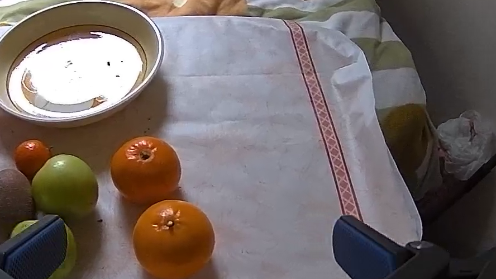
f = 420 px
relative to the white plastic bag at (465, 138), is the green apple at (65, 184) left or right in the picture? left
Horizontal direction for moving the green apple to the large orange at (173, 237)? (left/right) right
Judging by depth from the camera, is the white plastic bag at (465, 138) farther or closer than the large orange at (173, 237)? farther
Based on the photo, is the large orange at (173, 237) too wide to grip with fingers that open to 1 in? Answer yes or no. yes
